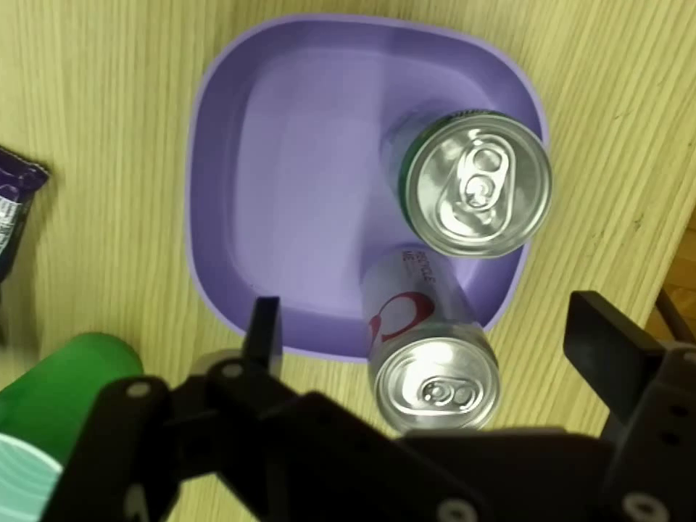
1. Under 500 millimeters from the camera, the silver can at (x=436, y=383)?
Yep
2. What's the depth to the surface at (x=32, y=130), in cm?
About 29.4 centimeters
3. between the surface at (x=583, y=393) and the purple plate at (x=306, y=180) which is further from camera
The surface at (x=583, y=393)
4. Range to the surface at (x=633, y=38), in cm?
About 27.9 centimeters
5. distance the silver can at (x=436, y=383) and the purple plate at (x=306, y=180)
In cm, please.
About 14.3 centimeters
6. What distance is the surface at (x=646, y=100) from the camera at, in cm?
About 29.0 centimeters
